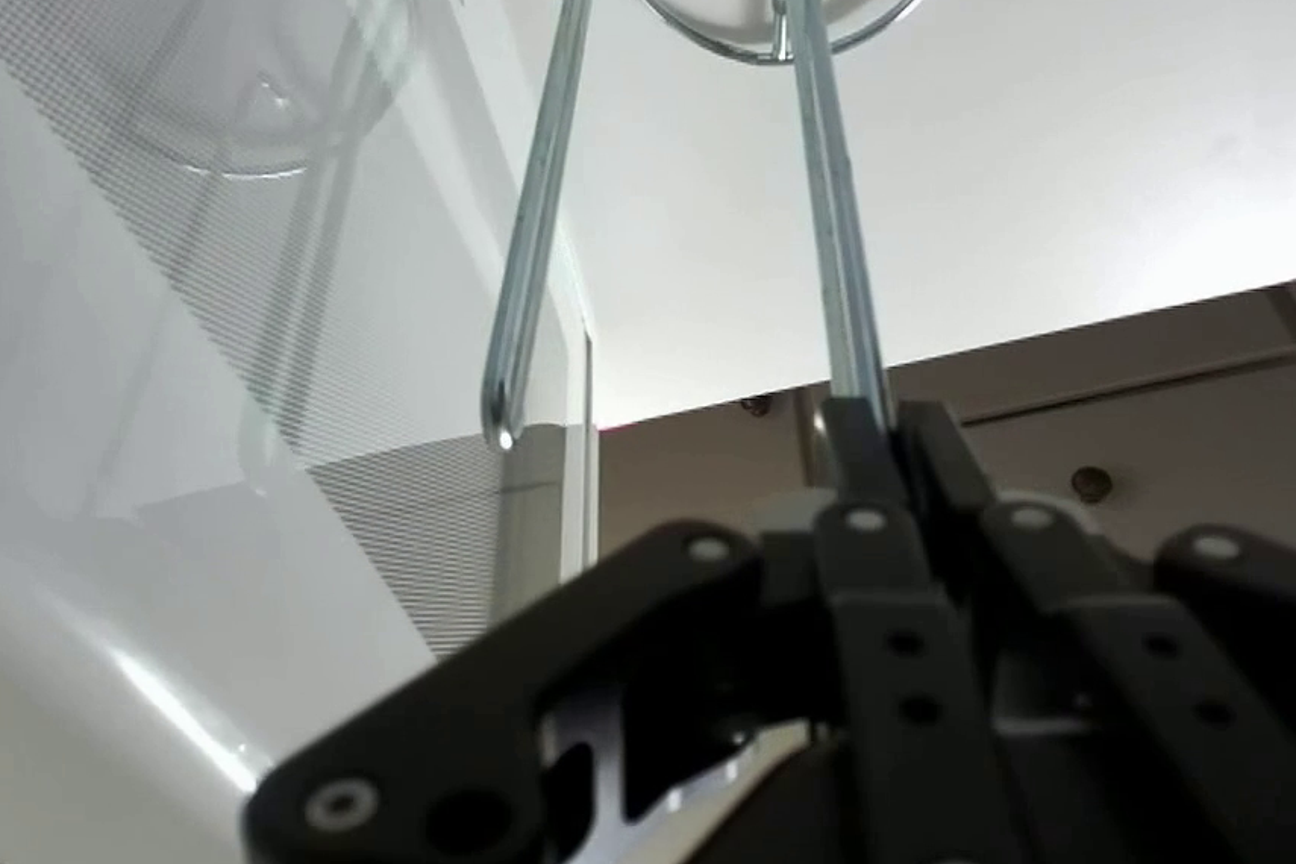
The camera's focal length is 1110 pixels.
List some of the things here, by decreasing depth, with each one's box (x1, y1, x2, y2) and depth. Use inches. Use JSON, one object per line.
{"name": "white drawer cabinet", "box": [599, 396, 805, 555], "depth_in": 38.8}
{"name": "white drawer cabinet", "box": [891, 294, 1296, 420], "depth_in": 36.1}

